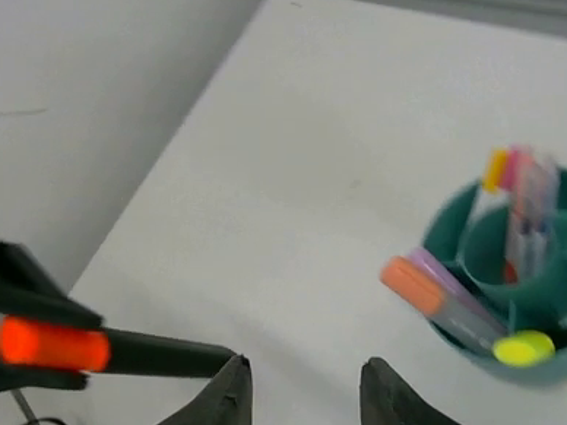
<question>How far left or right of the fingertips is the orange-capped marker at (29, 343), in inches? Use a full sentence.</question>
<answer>Measured sideways from the fingers, the position of the orange-capped marker at (29, 343) is 3.9 inches to the left.</answer>
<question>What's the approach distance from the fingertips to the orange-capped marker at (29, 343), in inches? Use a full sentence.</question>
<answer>Looking down the gripper's axis, the fingertips are behind the orange-capped marker at (29, 343) by 1.5 inches.</answer>
